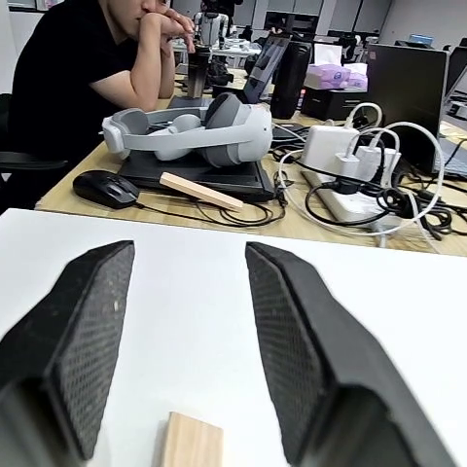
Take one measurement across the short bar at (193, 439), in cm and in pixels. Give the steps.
True size: about 3.9 cm
Opposite edges: (164, 439), (224, 439)
Size in the image = 224 - 164 = 60 px
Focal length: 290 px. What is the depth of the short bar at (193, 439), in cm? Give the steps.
Distance = focal length * true size / size in the image = 290 * 3.9 / 60 = 18.9 cm
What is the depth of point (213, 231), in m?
0.380
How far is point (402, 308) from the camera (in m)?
0.294
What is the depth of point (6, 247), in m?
0.326
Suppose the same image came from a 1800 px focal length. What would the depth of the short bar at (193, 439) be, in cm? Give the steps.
Distance = focal length * true size / size in the image = 1800 * 3.9 / 60 = 117.0 cm
